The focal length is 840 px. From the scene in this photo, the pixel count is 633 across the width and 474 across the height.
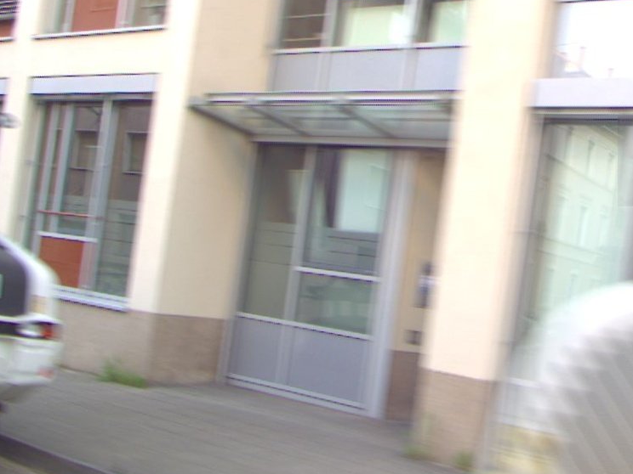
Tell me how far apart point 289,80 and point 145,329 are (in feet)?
10.9

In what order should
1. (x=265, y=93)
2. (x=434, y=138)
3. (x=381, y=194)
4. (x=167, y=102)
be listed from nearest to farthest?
(x=434, y=138) < (x=381, y=194) < (x=167, y=102) < (x=265, y=93)

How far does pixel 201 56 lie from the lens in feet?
33.2

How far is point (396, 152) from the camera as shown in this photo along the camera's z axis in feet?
30.7

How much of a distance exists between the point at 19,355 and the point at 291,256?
227 inches

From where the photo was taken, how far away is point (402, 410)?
9144 millimetres

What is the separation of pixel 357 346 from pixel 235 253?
83.9 inches

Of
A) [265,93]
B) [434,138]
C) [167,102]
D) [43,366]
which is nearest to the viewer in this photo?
[43,366]

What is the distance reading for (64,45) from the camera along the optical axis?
1163 centimetres

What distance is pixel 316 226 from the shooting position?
1082 centimetres

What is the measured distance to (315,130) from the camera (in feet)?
32.9

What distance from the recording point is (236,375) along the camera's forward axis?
10.6 m

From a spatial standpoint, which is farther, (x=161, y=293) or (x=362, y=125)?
(x=161, y=293)

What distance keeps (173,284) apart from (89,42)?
10.8ft

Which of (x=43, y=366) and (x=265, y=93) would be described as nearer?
(x=43, y=366)

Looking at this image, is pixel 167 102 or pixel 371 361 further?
pixel 167 102

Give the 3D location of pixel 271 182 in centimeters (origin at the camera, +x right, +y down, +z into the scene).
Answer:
(-53, -68, 1119)

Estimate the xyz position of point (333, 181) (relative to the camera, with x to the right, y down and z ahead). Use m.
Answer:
(0.27, -0.75, 12.16)

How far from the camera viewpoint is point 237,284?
35.1 ft

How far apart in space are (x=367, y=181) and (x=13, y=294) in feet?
15.3

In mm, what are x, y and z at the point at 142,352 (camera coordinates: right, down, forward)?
(-1914, 1267, 9936)

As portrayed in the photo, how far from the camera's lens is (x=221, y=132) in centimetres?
1041

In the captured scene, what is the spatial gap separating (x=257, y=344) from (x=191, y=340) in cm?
78
